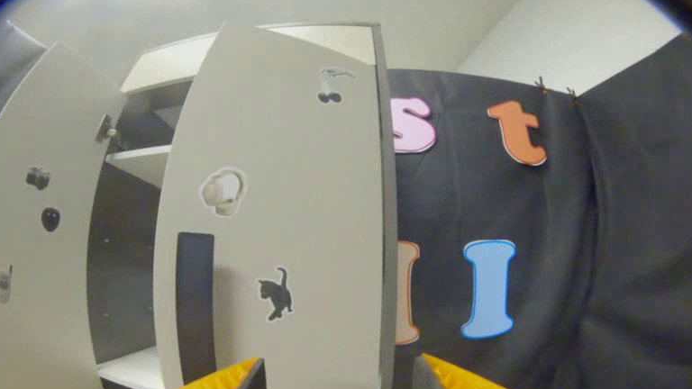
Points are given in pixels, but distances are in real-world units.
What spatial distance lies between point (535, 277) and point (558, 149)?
1.706 ft

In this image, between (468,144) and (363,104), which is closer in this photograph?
(363,104)

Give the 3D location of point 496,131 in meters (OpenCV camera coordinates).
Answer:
(0.502, -0.259, 0.863)

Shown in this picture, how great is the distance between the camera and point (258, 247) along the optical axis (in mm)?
294

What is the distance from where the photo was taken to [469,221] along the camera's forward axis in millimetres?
770

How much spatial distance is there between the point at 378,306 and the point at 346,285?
54 mm

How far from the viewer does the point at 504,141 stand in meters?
0.847

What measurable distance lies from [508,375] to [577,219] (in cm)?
61.8

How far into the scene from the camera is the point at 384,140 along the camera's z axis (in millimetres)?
403

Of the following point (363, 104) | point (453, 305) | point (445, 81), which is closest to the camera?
point (363, 104)

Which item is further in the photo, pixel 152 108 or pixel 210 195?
pixel 152 108

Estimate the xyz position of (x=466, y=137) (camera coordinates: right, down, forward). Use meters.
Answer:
(0.384, -0.222, 0.863)

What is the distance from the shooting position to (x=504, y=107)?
2.953ft

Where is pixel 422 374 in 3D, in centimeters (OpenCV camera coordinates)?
(4.0, 10.2, 11.6)

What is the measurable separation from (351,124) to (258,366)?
1.150 ft

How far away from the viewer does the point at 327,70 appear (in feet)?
1.335

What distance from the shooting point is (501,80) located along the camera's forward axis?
0.960 metres

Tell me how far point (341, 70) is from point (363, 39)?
0.149 meters

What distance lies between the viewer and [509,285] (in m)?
0.699

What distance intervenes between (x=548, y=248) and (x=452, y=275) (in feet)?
1.121

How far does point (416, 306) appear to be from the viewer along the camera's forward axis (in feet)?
2.320

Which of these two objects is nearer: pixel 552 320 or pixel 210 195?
pixel 210 195

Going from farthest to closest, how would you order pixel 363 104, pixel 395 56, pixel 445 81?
1. pixel 395 56
2. pixel 445 81
3. pixel 363 104
